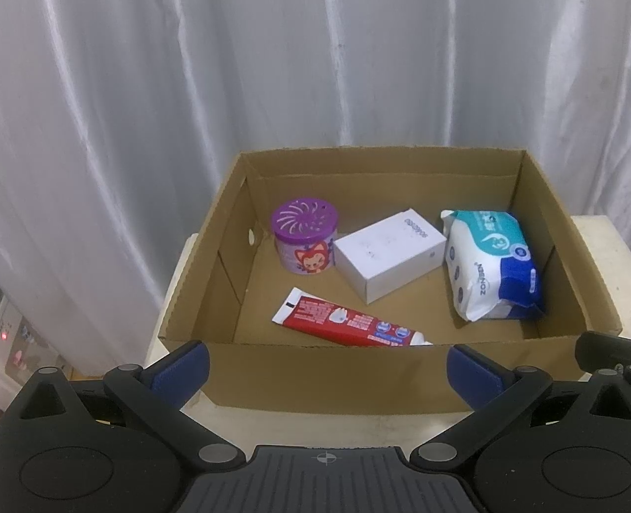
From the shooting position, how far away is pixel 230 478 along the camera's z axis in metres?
0.053

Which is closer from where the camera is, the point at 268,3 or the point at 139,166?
the point at 268,3

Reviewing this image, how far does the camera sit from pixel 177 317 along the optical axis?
239 millimetres

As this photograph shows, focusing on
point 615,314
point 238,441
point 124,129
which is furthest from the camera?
point 124,129

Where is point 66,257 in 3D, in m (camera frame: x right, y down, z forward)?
(-0.436, 0.000, 0.541)

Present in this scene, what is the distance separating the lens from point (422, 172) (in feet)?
1.167

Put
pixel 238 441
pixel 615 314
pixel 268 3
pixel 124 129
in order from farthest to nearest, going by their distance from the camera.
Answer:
pixel 124 129
pixel 268 3
pixel 238 441
pixel 615 314

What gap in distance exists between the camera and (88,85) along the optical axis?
14.90 inches

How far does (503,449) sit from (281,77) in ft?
1.489

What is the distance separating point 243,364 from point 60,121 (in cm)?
42.7

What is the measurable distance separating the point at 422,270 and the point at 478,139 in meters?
0.279

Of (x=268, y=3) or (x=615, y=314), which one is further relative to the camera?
(x=268, y=3)

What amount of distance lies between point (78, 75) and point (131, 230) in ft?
0.819

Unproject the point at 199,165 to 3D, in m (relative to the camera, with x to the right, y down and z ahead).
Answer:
(-0.184, -0.144, 0.555)

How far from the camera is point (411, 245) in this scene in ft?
1.159

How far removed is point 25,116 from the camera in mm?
375

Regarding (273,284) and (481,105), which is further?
(481,105)

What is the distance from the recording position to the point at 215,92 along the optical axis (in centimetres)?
47.6

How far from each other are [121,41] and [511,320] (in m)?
0.566

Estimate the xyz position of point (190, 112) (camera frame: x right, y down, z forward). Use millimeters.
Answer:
(-188, -215, 503)

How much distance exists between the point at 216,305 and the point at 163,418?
0.240 meters

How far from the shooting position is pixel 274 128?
469mm

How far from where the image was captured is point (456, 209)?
0.380 metres
